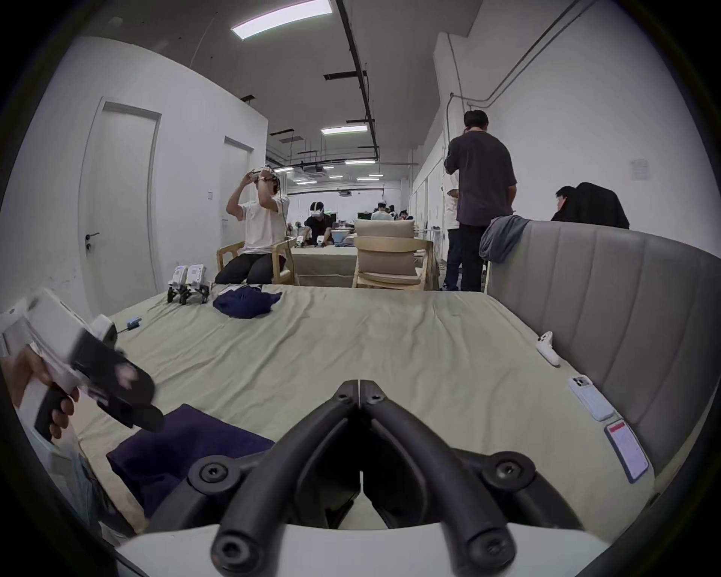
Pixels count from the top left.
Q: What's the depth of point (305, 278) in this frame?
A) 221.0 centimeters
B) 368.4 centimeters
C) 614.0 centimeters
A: A) 221.0 centimeters
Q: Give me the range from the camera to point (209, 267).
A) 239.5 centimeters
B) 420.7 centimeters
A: A) 239.5 centimeters
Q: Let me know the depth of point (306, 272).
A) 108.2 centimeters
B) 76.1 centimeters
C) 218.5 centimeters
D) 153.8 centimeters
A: C) 218.5 centimeters
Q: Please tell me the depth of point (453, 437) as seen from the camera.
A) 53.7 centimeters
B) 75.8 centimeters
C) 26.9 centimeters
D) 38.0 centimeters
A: C) 26.9 centimeters
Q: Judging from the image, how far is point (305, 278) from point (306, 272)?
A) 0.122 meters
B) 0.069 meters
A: B) 0.069 meters
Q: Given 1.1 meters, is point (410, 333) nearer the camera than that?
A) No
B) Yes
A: B) Yes
